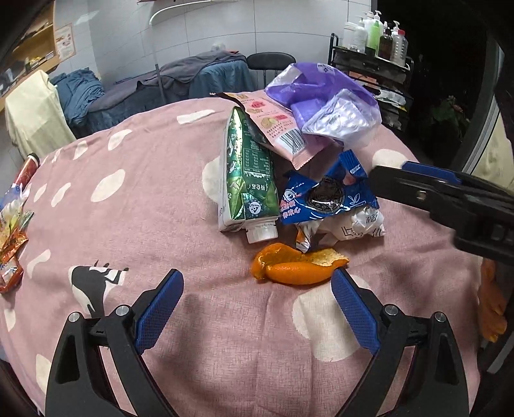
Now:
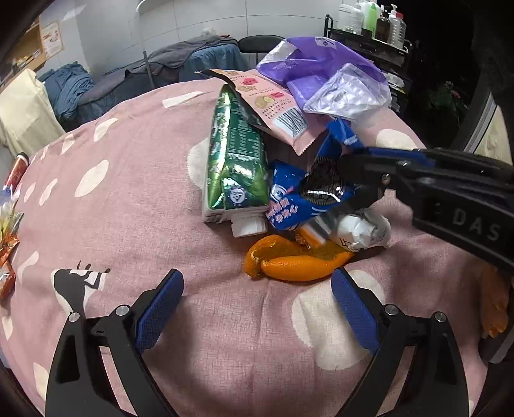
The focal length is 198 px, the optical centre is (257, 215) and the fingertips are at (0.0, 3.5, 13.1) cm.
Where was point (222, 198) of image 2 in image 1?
[242, 209]
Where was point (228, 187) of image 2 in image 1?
[247, 200]
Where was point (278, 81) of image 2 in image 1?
[283, 104]
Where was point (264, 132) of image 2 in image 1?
[270, 150]
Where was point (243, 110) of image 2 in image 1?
[251, 130]
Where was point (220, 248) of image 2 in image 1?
[230, 253]
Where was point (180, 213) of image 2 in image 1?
[195, 222]
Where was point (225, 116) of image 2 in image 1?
[239, 137]
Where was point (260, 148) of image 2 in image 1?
[270, 166]
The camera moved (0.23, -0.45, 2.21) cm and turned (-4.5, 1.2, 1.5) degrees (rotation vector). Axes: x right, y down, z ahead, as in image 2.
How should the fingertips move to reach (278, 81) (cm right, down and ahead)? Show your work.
Match in image 1: (283, 104)
Lens distortion: too large to triangulate
Depth by eye ≈ 17.5 cm
Right of the camera ≈ 2.2 cm
Down from the camera ≈ -14.3 cm
From the fingertips = (right, down, depth) − fingertips = (2.2, -14.3, 17.5) − (0.0, 3.5, 13.1) = (2.2, -17.8, 4.4) cm
Would the fingertips close on that exact spot? no
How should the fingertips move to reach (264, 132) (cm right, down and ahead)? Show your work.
Match in image 1: (270, 150)
Lens distortion: small
With the camera's turn undone = (270, 150) rotated by (4.5, -1.2, -1.5) degrees = (264, 132)
Disparity in x = 264 − 264 = 0 px, too small to triangulate
Depth by eye ≈ 15.4 cm
Right of the camera ≈ 0.6 cm
Down from the camera ≈ -6.9 cm
From the fingertips = (right, down, depth) − fingertips = (0.6, -6.9, 15.4) − (0.0, 3.5, 13.1) = (0.6, -10.4, 2.3) cm
Would the fingertips close on that exact spot? no
